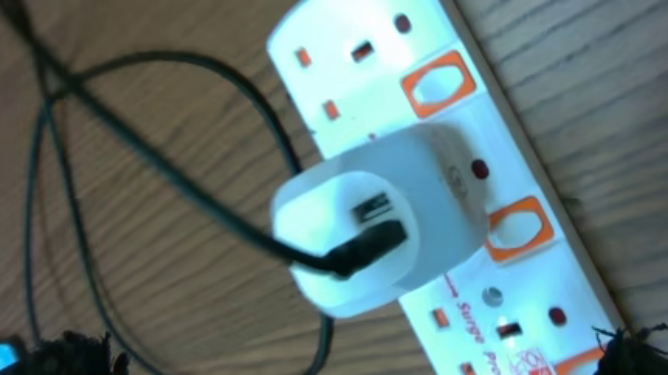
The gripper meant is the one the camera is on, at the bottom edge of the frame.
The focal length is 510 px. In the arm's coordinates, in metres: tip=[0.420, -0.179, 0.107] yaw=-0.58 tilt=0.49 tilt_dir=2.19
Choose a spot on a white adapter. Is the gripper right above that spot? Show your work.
White adapter: at (397, 178)
Where the gripper would land: (445, 256)
Gap right in the picture ≈ -0.015 m
Gap up in the picture ≈ 0.021 m
Picture right, in the arm's axes = (cos(yaw), sin(yaw)) = (cos(-0.58), sin(-0.58)) = (0.836, -0.548)
Picture up, in the arm's axes = (-sin(yaw), cos(yaw)) = (0.548, 0.836)
Move = gap right × picture right + gap up × picture up = -0.015 × (0.836, -0.548) + 0.021 × (0.548, 0.836) = (-0.001, 0.026) m
Goal = tip + move = (0.420, -0.179) + (-0.001, 0.026) = (0.419, -0.153) m
Length of the move = √((-0.001)² + 0.026²) = 0.026 m
Lined up (within 0.02 m)? 0.026 ≥ 0.02, so no
